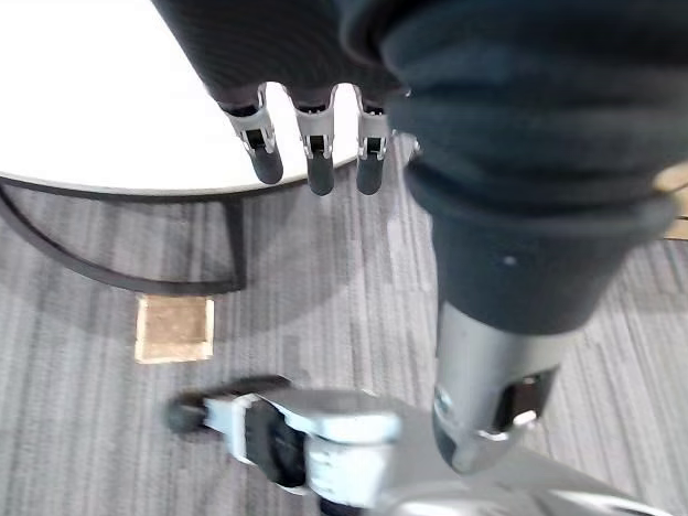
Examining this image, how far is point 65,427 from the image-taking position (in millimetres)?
544

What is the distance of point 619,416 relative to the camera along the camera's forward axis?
2.535ft

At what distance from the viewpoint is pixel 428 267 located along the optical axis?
0.775 meters

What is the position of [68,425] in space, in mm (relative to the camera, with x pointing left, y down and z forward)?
(448, 272, 546)

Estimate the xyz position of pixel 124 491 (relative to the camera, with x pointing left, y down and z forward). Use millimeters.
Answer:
(355, 377, 535)

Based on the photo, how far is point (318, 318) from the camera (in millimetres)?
677

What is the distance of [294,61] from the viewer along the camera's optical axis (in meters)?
0.083

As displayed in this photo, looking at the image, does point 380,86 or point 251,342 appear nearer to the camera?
point 380,86

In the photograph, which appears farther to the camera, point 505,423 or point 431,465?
point 431,465

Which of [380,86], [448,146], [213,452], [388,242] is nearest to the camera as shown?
[448,146]

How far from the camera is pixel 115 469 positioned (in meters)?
0.543

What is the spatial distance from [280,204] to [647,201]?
0.702m

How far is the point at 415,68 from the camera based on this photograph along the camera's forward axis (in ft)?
0.201

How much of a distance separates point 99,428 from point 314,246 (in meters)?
0.489

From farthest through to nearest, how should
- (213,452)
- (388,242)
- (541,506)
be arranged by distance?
(388,242) > (213,452) > (541,506)

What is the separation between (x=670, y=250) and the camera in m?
1.020

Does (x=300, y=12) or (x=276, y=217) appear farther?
(x=276, y=217)

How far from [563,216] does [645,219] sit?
15 mm

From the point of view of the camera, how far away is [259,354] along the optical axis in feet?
2.088

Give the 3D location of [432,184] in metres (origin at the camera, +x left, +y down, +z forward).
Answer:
(-0.019, -0.016, 0.070)

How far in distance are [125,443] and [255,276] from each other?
351 mm

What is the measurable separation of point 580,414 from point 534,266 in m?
0.927

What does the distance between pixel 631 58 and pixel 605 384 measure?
1028 mm
